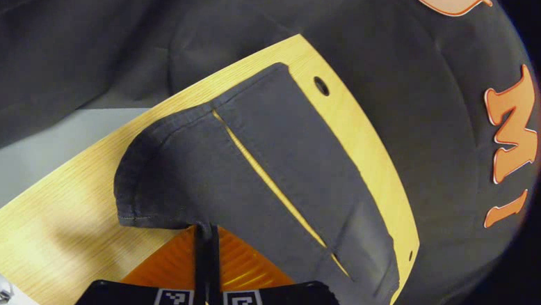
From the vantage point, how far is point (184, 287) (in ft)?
0.239

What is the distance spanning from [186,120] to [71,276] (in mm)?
226

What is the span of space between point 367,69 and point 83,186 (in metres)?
0.685

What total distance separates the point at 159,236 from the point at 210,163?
10.5 centimetres

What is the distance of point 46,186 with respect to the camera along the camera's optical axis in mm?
117

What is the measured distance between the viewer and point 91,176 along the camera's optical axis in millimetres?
150

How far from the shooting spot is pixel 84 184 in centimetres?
14.3

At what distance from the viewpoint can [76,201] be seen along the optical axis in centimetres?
13.4

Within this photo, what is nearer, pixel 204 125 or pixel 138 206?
pixel 138 206

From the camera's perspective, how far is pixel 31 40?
0.227 meters

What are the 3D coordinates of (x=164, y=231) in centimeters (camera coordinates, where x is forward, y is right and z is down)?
(18.1, -9.4, 8.7)

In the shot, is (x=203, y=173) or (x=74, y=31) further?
(x=74, y=31)

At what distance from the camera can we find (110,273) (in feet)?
0.435

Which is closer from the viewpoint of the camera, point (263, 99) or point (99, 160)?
point (99, 160)

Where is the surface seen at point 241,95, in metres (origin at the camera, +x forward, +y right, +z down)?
(0.304, -0.039, -0.092)

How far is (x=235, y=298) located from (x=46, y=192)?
0.184 meters

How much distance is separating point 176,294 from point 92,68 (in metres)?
0.796

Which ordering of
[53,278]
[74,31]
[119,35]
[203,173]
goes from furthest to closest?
[119,35] > [74,31] > [203,173] > [53,278]

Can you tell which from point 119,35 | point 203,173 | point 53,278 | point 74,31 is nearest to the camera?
point 53,278

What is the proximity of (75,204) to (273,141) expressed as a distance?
260mm

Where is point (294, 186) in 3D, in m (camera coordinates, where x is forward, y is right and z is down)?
(0.317, 0.036, 0.054)

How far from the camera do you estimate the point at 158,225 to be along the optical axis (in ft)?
0.586

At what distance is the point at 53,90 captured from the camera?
0.446 metres
